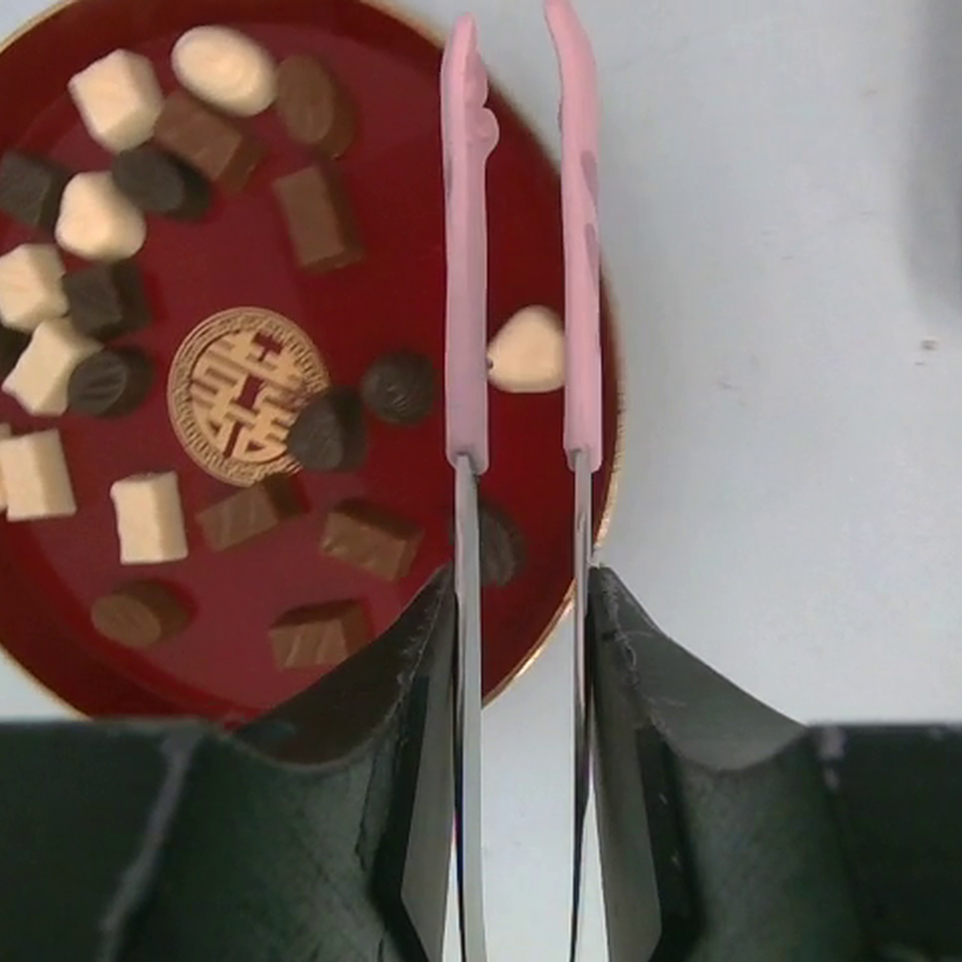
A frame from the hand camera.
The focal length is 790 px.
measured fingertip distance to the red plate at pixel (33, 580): 29.7 centimeters.
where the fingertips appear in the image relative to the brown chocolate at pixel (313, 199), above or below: Below.
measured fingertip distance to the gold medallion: 20.8 centimeters.
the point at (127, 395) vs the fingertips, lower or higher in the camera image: Higher.
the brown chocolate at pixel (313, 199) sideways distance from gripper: Left 7.7 centimeters.
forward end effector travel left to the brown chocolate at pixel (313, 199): 17.7 centimeters.
